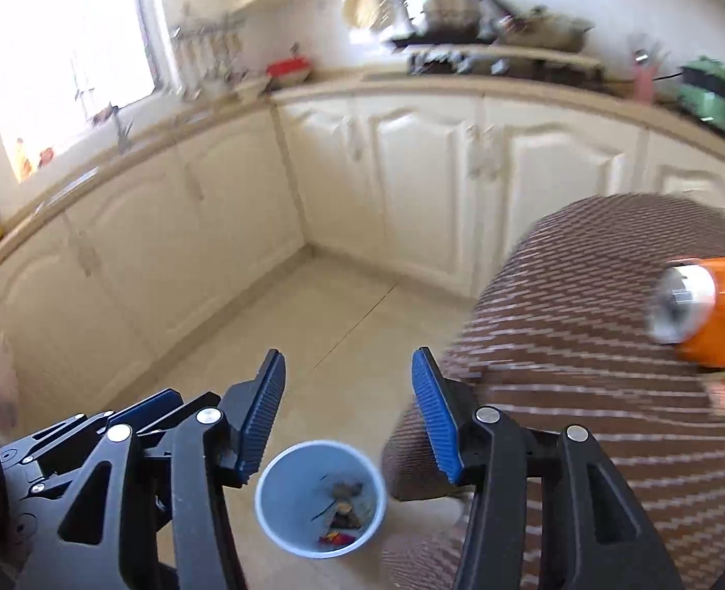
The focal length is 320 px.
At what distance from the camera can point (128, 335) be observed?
89.1 cm

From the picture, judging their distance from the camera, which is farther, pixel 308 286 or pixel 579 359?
pixel 308 286

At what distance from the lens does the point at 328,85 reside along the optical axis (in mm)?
839

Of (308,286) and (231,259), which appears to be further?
(308,286)

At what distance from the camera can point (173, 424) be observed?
0.375ft

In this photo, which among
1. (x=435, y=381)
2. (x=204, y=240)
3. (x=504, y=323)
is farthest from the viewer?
(x=204, y=240)

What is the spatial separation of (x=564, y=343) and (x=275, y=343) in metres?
1.09

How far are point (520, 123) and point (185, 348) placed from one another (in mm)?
1346

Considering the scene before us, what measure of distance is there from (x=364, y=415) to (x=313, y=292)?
2.038ft

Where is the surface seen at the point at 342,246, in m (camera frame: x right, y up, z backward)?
(-0.084, 0.205, -1.338)

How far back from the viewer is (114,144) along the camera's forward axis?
3.102 ft

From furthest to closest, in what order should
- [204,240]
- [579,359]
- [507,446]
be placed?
[204,240]
[579,359]
[507,446]

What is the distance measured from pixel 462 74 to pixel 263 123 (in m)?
0.76

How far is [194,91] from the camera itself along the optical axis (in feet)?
3.88

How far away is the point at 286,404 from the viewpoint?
3.087ft

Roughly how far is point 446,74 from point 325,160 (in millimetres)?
550

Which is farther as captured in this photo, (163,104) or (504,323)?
(163,104)

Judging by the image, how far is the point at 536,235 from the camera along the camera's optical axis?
0.802ft

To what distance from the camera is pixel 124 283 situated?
0.83 m

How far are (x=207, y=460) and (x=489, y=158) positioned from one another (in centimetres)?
82.4

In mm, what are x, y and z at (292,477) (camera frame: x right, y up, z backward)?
(-147, -402, -597)

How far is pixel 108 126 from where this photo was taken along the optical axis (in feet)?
2.92

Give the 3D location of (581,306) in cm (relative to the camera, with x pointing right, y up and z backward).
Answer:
(14.4, -1.0, -17.2)
